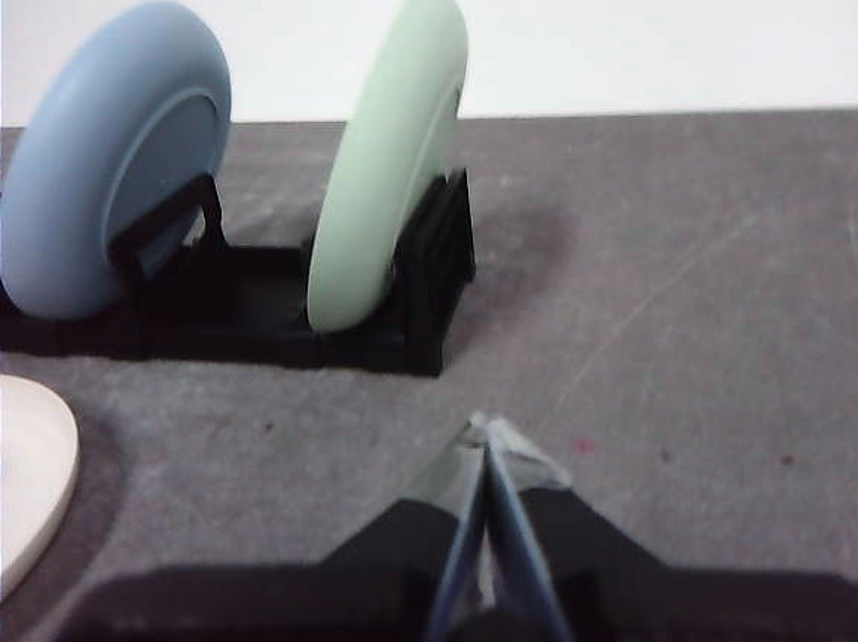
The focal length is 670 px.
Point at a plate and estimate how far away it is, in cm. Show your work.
Location: (130, 121)
Edge pixels: (7, 292), (209, 30)
Size in the image = √((209 − 7)² + (292 − 30)²) = 331 px
Real size ≈ 17.9 cm
Depth = focal length × real size ÷ size in the image = 670 × 17.9 ÷ 331 = 36.2 cm
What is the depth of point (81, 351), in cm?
40.6
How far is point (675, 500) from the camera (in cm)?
28.7
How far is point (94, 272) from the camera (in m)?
0.36
